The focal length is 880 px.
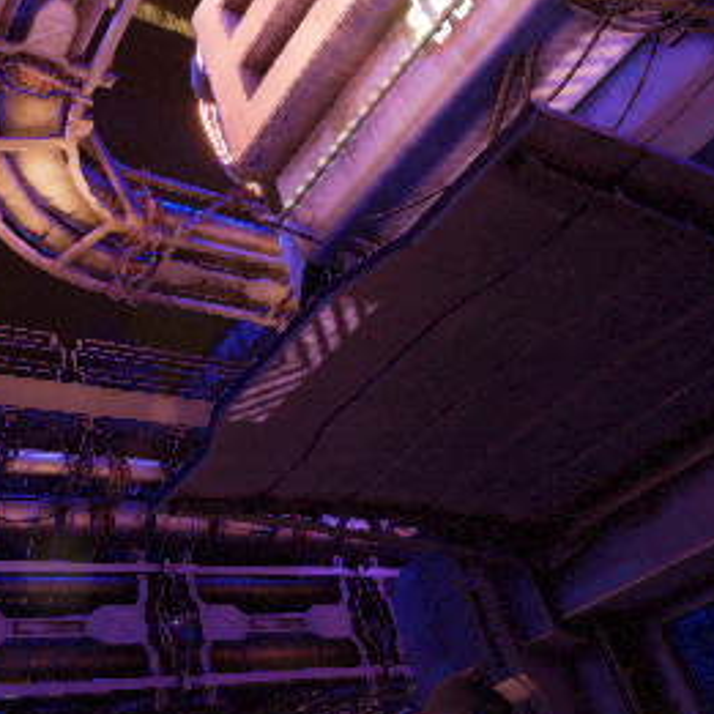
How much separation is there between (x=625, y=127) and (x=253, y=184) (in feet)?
33.4

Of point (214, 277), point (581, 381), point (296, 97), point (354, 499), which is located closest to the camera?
point (581, 381)

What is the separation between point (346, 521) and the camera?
20.9m

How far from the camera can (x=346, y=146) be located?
34.8ft

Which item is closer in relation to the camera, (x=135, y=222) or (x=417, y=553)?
(x=417, y=553)

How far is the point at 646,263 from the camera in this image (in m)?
5.66

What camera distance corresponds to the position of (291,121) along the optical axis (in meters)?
10.9

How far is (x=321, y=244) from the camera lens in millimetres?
10938

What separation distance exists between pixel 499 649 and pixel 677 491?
7.70 feet

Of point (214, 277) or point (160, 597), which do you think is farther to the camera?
point (214, 277)

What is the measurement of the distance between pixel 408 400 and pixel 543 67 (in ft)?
15.9

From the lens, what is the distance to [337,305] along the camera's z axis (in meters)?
4.92

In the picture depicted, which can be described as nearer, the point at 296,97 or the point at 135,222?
the point at 296,97

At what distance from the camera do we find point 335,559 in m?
20.3

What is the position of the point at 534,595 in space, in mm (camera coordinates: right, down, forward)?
(1628, 2263, 8900)

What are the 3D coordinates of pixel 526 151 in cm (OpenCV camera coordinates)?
(78, -100, 434)

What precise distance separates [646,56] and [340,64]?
11.1ft

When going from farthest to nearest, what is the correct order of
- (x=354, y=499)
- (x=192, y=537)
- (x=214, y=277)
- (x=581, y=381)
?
(x=214, y=277) → (x=192, y=537) → (x=354, y=499) → (x=581, y=381)

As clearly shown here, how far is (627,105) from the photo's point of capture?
839cm

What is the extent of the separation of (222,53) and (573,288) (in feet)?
26.7

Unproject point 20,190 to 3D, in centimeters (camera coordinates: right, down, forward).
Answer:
(-750, -372, 1837)

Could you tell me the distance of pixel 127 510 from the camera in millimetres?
17803

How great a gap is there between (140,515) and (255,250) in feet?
25.9
